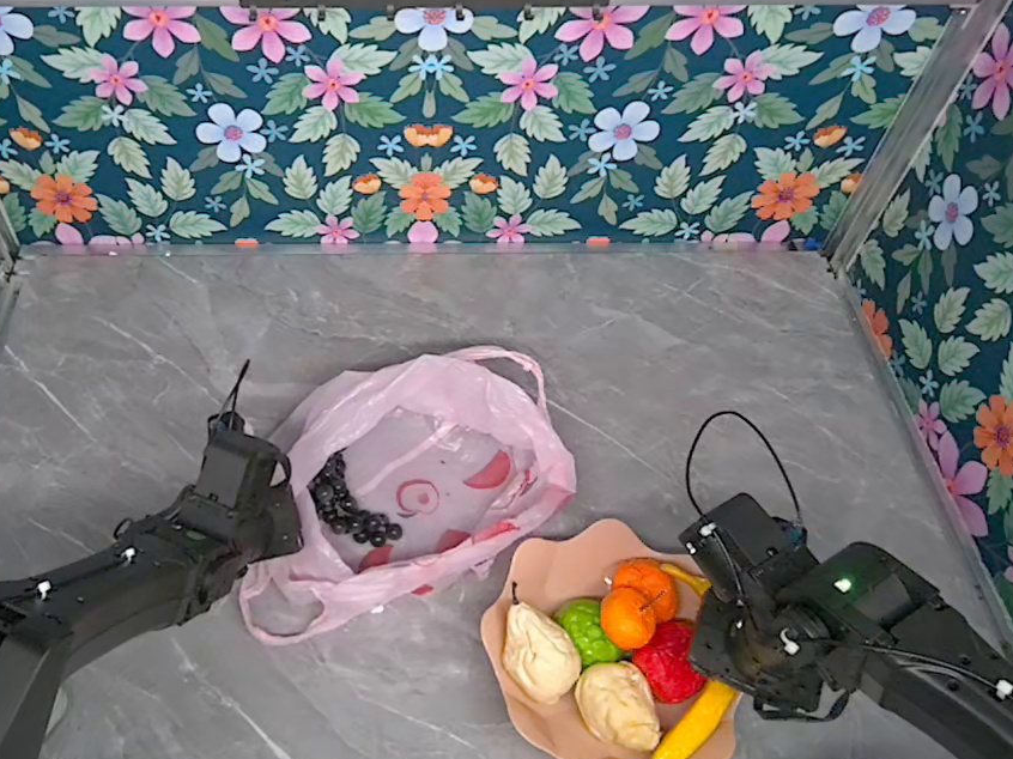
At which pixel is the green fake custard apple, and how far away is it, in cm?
(582, 615), 83.8 cm
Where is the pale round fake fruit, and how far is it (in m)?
(541, 653), 0.796 m
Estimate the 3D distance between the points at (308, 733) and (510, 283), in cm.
62.8
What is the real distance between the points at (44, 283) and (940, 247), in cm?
115.3
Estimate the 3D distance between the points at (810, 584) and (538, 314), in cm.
63.0
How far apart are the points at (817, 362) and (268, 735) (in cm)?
79.7
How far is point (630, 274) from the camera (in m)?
1.22
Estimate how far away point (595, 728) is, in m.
0.79
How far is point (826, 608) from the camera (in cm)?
55.1
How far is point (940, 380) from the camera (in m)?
1.07
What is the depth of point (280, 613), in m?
0.91
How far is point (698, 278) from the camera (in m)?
1.20
